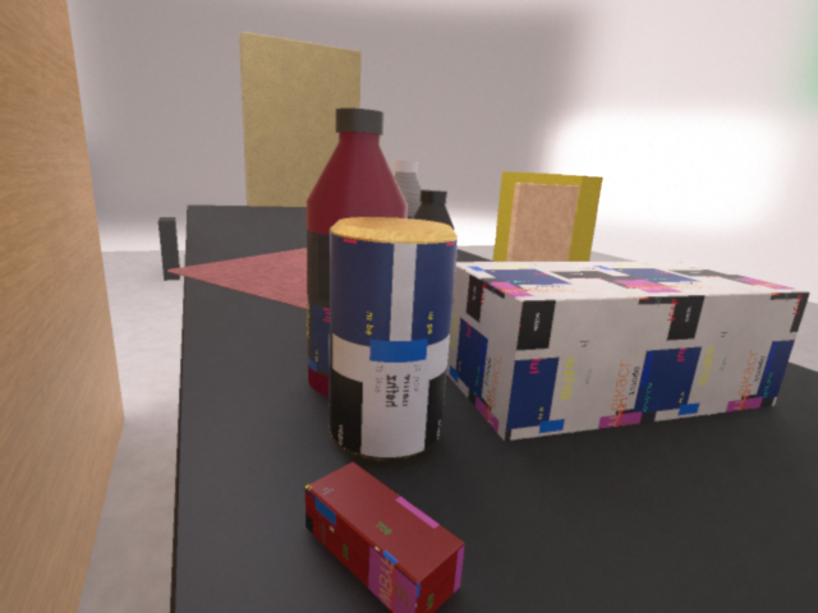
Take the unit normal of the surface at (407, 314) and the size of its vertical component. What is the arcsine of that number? 0°
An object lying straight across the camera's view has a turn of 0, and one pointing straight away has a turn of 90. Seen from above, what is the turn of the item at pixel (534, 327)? 17°
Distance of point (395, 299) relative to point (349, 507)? 9.1 centimetres
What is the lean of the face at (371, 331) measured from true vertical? 0°
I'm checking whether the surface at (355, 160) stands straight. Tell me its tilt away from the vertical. 29°
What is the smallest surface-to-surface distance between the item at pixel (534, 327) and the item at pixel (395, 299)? 3.2 centimetres
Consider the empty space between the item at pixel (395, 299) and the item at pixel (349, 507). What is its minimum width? 2.9 centimetres
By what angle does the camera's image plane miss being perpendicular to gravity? 73°
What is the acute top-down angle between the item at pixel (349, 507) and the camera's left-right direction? 44°
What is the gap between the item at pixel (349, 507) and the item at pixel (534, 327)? 9.7 centimetres
